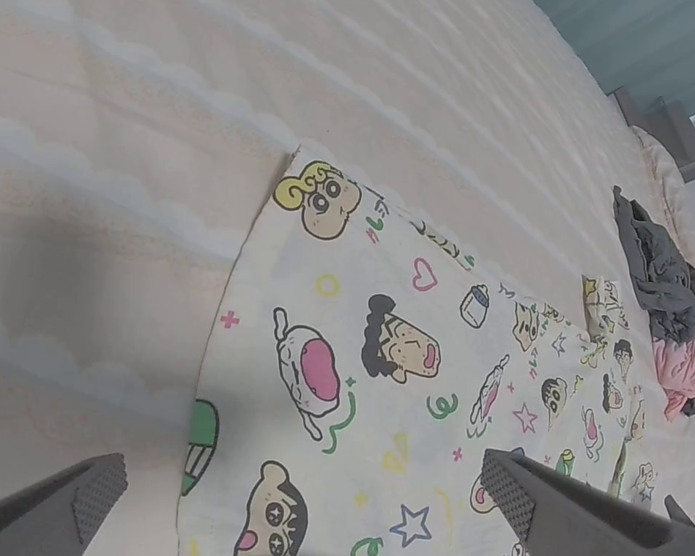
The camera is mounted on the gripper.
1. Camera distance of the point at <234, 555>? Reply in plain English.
12.1 cm from the camera.
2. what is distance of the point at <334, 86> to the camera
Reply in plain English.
Roughly 24.4 cm from the viewpoint.
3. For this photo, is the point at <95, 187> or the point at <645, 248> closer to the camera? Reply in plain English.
The point at <95, 187> is closer.
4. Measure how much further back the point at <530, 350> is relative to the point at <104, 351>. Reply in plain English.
Looks like 16.8 cm.
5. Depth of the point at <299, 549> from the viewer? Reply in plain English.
14.5 cm, roughly.
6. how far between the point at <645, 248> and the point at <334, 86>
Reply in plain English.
approx 66.1 cm
